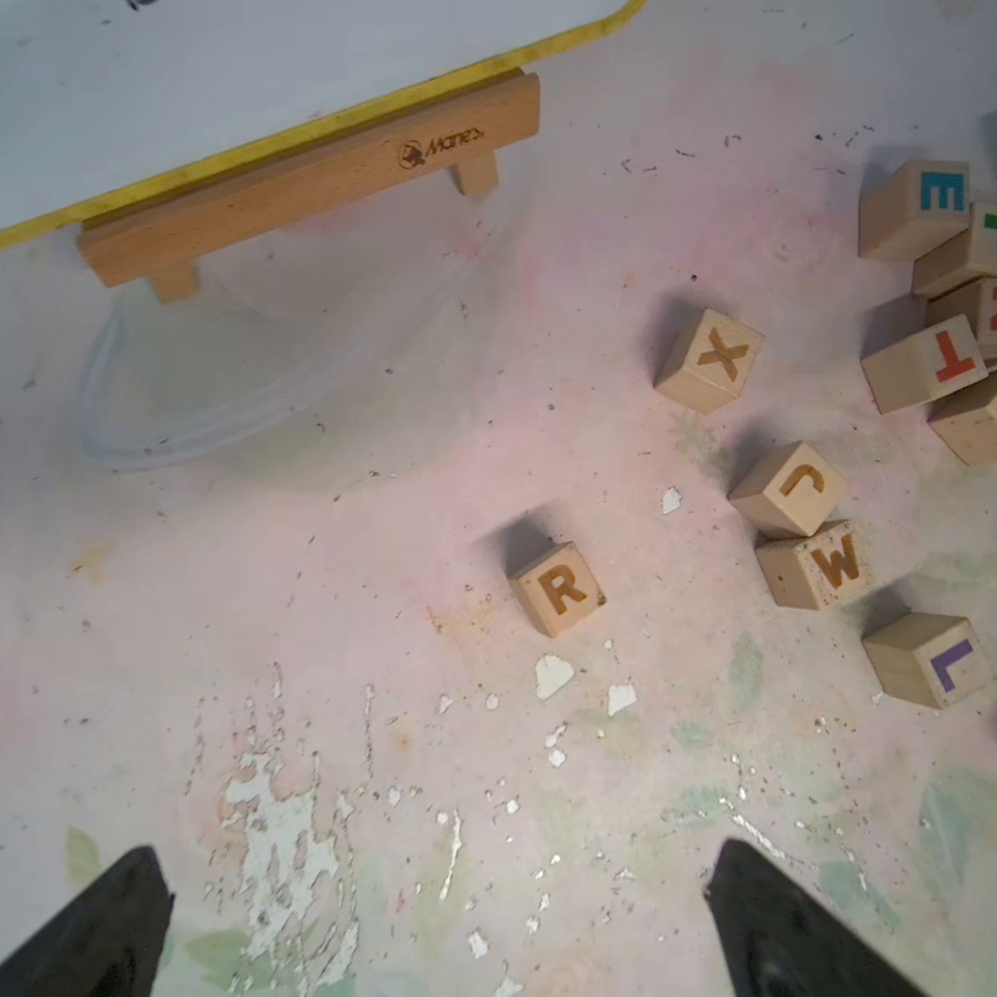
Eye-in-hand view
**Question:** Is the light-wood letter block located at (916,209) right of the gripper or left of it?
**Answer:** right

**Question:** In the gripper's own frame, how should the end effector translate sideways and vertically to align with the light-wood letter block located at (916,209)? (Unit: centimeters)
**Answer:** 21.6 centimeters to the right, 9.6 centimeters up

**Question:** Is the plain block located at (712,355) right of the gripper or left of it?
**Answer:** right

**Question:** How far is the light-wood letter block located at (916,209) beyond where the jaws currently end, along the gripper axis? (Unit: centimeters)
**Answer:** 22.3 centimeters

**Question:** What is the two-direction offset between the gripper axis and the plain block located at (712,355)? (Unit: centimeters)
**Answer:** 12.3 centimeters to the right, 4.2 centimeters up

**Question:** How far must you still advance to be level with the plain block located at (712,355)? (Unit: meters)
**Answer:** 0.193 meters

